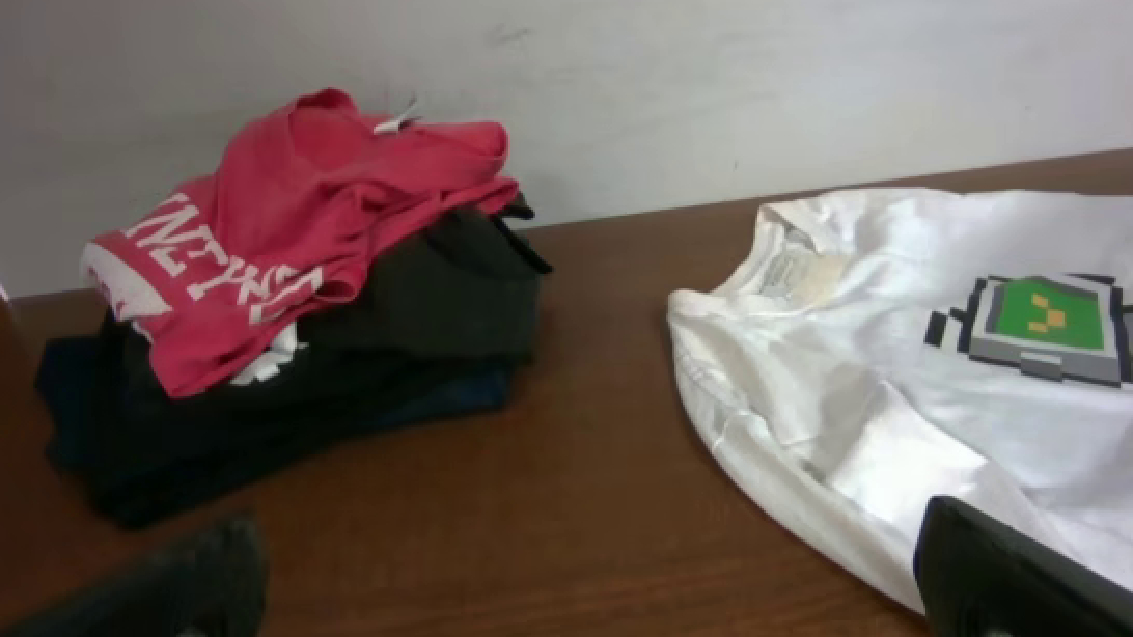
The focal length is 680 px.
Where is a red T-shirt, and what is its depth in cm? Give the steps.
Location: (264, 237)
Opposite edges: (128, 319), (442, 124)
Size in pixels = √((442 − 128)² + (319 − 124)²) = 370 px
Real size ≈ 20.9 cm
Depth = focal length × real size / size in pixels = 680 × 20.9 / 370 = 38.4 cm
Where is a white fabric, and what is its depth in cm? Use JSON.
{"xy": [853, 420], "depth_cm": 33.4}
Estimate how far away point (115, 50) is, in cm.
54.7
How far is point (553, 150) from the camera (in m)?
0.601
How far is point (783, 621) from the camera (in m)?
0.264
